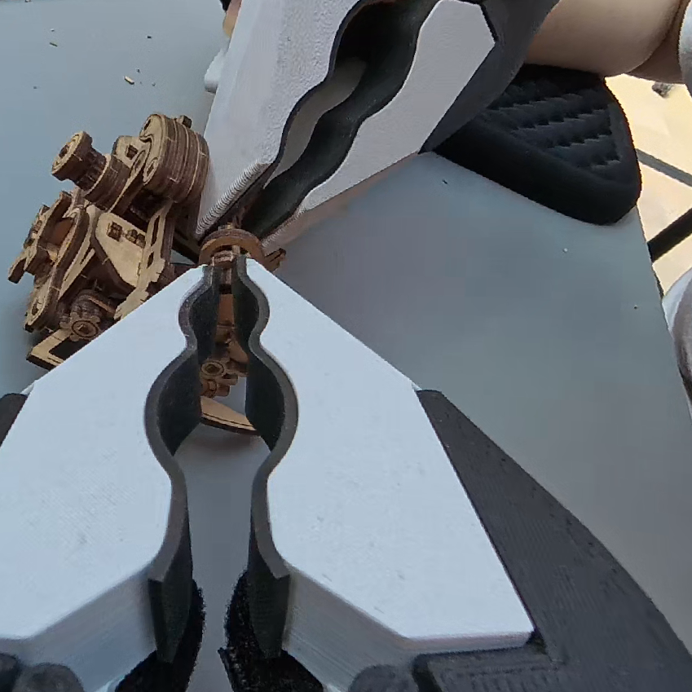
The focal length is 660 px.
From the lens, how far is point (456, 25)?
0.184 metres

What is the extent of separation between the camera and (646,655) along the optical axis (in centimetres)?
6.9

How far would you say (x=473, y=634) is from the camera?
0.068 metres

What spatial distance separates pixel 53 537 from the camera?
0.070 meters

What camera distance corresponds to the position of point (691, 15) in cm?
37.0

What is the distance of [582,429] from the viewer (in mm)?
281

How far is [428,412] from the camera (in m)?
0.095

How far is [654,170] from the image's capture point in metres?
2.192

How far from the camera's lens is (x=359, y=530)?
0.252 ft
